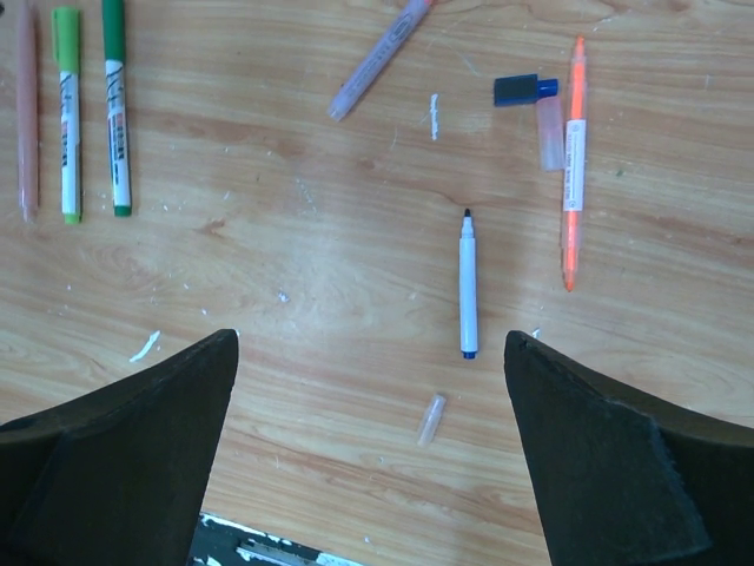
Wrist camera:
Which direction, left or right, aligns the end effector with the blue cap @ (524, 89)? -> right
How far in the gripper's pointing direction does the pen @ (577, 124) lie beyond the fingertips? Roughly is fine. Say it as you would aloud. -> fourteen centimetres
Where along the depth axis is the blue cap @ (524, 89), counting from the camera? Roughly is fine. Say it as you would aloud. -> twenty-four centimetres
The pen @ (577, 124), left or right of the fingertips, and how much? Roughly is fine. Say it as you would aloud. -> right by twelve centimetres
